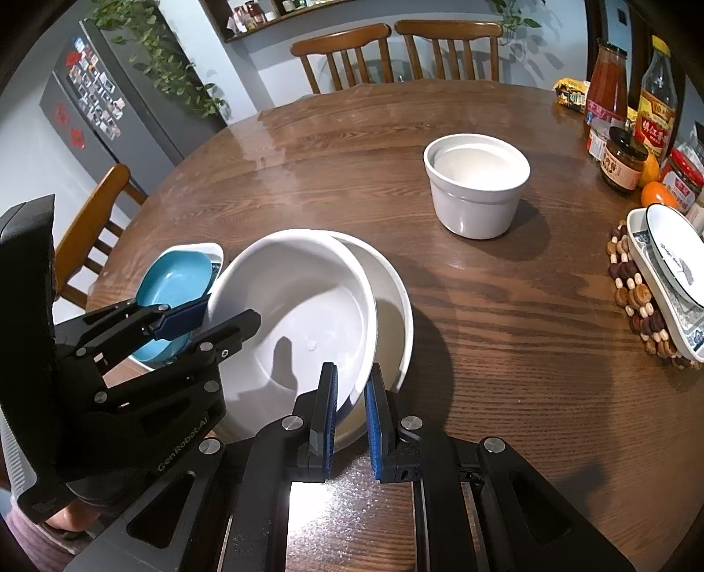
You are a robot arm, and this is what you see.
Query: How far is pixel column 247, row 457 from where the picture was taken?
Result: 2.7 in
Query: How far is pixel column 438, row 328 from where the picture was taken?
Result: 7.1 in
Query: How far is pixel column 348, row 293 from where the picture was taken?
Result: 6.4 in
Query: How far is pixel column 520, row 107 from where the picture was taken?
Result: 12.1 in
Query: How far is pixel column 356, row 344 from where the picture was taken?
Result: 6.1 in
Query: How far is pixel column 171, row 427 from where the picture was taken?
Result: 3.1 in
